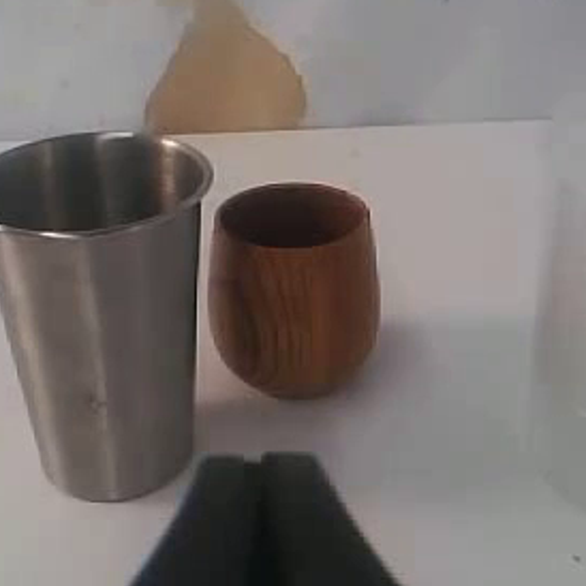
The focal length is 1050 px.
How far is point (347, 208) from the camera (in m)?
0.449
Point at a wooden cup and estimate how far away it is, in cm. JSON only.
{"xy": [294, 253], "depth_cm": 42.1}
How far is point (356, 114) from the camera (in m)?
0.763
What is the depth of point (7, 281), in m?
0.350
